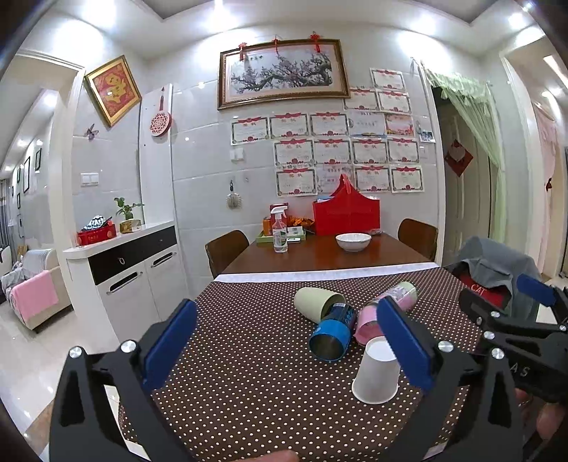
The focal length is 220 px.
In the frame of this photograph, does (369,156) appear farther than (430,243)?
Yes

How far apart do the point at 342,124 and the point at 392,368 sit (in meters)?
1.507

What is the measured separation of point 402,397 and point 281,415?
0.591 feet

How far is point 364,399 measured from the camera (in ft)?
0.778

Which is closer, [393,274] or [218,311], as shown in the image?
[218,311]

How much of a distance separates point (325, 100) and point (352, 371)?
62.40 inches

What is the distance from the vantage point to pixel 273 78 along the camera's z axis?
129.6 cm

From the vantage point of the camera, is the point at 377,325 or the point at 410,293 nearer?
the point at 377,325

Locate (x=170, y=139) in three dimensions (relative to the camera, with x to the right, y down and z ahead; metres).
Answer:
(-0.934, -0.791, 1.459)

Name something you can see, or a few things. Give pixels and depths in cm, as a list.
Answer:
- spray bottle (279,231): 103.1 cm
- pink cup (367,325): 34.7 cm
- white paper cup (375,371): 22.7 cm
- red box (346,213): 129.5 cm
- brown dotted tablecloth (249,373): 32.1 cm
- white bowl (353,242): 92.2 cm

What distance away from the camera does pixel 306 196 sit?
1486 millimetres

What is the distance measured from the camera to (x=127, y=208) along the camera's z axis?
124.5 centimetres

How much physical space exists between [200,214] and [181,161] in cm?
45.8

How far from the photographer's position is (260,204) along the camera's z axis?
5.016 ft

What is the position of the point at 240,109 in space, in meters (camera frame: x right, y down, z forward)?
(-0.336, -0.944, 1.383)

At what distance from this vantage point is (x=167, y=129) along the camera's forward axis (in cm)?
140.2

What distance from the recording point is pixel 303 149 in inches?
55.78

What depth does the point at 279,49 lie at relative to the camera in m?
1.226
